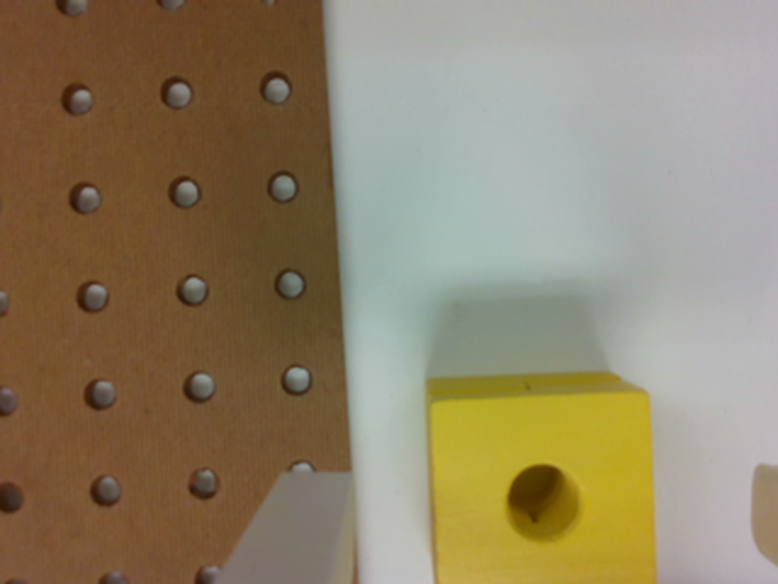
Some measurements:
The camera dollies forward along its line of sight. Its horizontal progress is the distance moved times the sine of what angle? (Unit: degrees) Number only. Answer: 2
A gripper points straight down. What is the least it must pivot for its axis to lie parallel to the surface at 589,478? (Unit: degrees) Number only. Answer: 88
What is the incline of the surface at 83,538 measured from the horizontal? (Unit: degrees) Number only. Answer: 1
